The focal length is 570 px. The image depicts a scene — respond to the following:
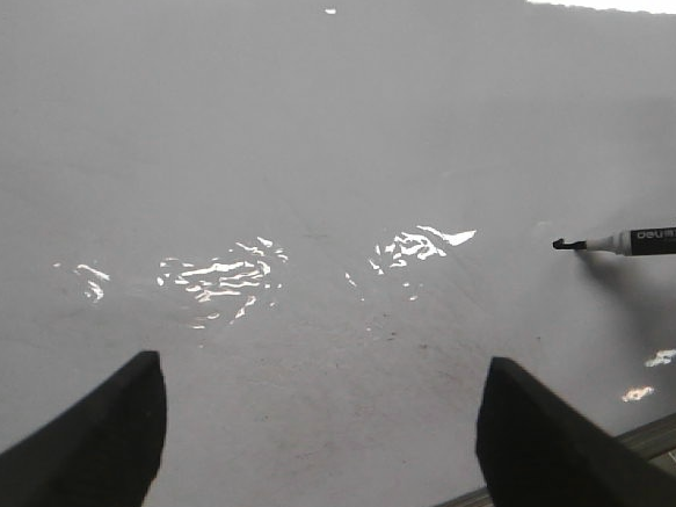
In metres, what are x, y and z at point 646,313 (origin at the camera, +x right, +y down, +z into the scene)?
(0.184, 0.036, 0.349)

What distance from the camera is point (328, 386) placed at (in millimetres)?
252

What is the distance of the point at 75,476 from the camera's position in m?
0.073

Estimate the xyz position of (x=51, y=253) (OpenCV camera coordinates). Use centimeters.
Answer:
(-10.2, 0.0, 20.3)

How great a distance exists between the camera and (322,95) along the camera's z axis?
24.9 centimetres

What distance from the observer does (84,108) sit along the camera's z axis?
20.6 centimetres

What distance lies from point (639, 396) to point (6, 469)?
35.7 centimetres

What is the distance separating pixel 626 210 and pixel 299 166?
208 mm

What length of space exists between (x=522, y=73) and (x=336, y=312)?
0.162m

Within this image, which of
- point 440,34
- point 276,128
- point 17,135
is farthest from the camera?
point 440,34

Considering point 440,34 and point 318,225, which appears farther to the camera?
point 440,34

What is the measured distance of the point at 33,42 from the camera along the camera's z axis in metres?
0.198

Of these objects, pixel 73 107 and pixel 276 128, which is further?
pixel 276 128

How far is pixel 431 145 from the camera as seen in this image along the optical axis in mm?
275

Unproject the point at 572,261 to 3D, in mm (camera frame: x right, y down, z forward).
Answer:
(129, 4, 320)

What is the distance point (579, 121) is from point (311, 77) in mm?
164

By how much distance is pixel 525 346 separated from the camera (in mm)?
304

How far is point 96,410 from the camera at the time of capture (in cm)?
8.7

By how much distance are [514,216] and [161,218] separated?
17.9cm

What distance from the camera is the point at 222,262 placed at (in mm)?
231

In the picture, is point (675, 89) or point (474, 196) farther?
point (675, 89)

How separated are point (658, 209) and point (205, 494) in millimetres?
301

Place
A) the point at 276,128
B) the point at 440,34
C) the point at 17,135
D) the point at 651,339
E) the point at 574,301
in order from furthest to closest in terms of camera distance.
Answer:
the point at 651,339
the point at 574,301
the point at 440,34
the point at 276,128
the point at 17,135
